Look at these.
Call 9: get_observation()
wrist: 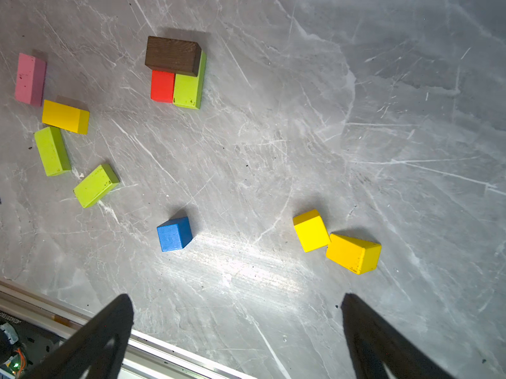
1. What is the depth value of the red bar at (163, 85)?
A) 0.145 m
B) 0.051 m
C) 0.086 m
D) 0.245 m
D
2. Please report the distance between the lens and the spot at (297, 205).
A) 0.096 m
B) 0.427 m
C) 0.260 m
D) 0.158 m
C
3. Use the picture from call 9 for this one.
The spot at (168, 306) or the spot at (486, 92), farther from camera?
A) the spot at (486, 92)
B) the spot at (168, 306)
B
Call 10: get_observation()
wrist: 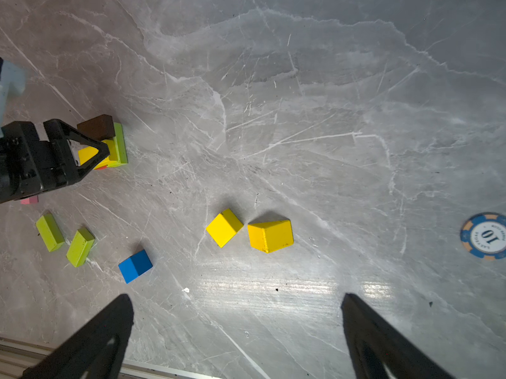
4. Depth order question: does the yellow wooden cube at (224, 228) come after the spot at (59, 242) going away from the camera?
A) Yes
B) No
B
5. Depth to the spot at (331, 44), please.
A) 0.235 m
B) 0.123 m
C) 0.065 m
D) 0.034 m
A
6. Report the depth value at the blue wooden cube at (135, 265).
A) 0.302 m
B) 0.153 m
A
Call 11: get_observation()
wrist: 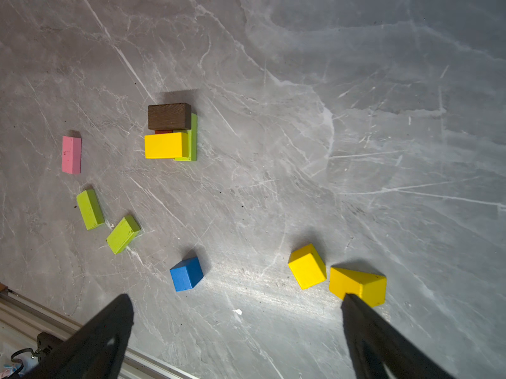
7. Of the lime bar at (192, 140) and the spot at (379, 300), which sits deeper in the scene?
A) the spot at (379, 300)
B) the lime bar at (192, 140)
B
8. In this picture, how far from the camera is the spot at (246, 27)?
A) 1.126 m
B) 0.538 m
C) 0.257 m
C
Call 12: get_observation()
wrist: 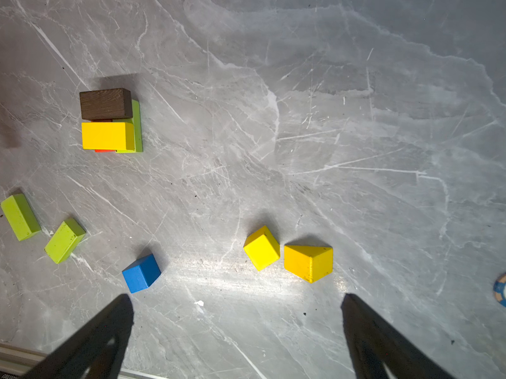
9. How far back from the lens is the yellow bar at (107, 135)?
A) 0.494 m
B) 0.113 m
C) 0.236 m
C
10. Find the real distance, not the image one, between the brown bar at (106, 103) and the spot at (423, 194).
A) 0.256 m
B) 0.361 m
B
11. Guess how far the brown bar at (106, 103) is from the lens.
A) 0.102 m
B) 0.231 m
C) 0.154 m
B
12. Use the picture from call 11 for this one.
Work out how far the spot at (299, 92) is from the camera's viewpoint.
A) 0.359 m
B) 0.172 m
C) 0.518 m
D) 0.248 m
D
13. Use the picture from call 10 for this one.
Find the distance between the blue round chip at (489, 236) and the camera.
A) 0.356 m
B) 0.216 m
B
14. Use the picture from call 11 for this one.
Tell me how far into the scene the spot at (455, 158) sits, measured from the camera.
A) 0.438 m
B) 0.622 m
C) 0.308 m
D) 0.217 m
D
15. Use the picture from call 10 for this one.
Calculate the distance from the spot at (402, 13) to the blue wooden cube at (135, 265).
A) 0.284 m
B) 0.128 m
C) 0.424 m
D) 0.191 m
C
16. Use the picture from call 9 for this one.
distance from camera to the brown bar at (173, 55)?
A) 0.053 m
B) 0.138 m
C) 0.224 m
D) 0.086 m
C
